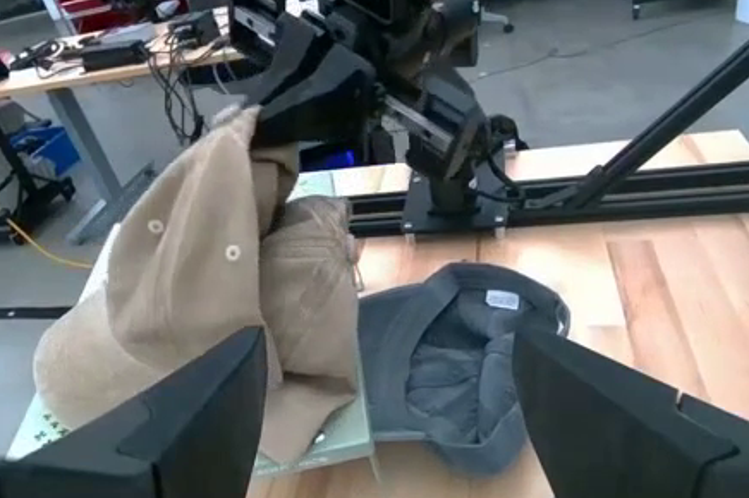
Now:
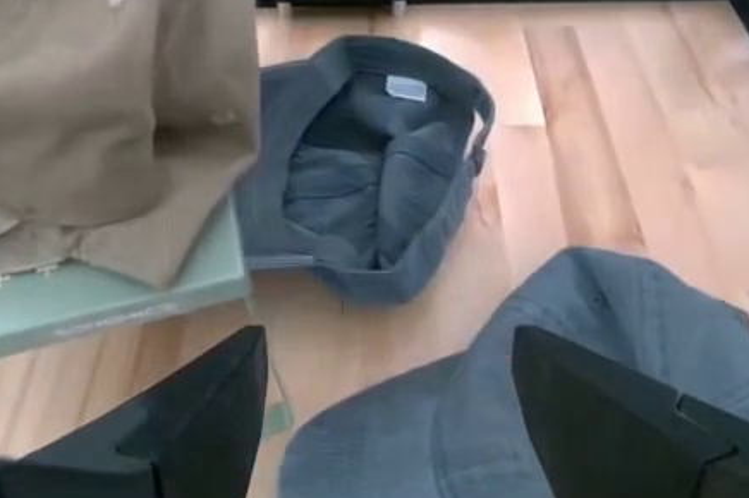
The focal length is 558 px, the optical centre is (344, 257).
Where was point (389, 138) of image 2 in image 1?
[487, 339]
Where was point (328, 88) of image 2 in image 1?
[440, 302]
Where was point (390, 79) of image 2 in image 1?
[489, 293]
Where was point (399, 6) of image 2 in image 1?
[500, 231]
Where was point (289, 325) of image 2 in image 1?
[406, 491]
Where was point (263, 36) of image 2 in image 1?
[394, 259]
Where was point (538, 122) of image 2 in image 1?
[619, 323]
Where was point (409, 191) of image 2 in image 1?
[502, 383]
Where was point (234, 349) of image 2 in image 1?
on the gripper
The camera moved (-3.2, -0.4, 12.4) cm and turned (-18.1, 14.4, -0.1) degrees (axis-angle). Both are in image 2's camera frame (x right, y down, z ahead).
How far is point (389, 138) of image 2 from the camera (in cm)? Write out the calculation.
Match in image 1: (487, 339)
Lens distortion: small
With the camera's turn undone = (487, 339) rotated by (18.1, -14.4, 0.1) degrees = (343, 161)
Parallax in x = 343 - 389 = -46 px
Pixels from centre = 343 - 344 = -1 px
Depth = (focal length * move right - pixels from centre * move ahead) / parallax = (558 * (-3.2) - (-1) * 12.4) / (-46) = (-1785.6 - (-12.4)) / (-46) = -1773.2 / (-46) = 38.5 cm
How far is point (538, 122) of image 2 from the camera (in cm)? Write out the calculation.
Match in image 1: (619, 323)
Lens distortion: small
With the camera's turn undone = (619, 323) rotated by (18.1, -14.4, 0.1) degrees = (462, 146)
Parallax in x = 462 - 538 = -76 px
Pixels from centre = 462 - 344 = 118 px
Depth = (focal length * move right - pixels from centre * move ahead) / parallax = (558 * (-3.2) - 118 * 12.4) / (-76) = (-1785.6 - 1463.2) / (-76) = -3248.8 / (-76) = 42.7 cm
